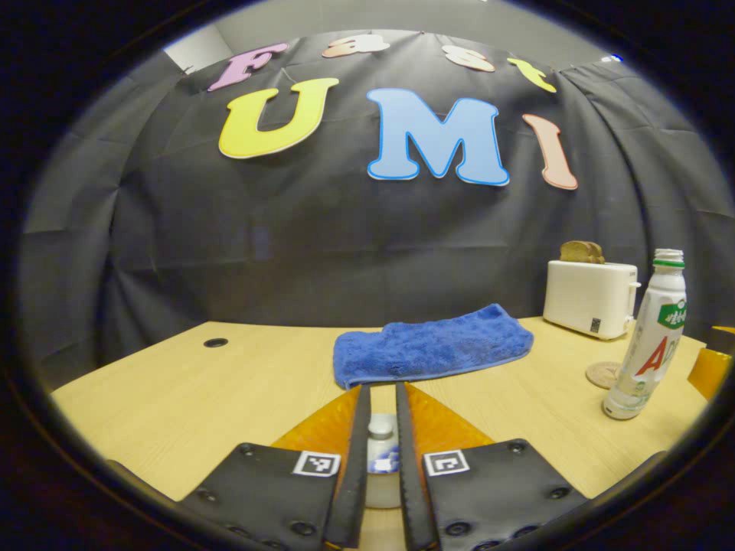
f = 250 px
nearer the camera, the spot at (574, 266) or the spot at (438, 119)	The spot at (574, 266)
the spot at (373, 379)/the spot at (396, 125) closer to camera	The spot at (373, 379)
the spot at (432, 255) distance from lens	55.2 cm
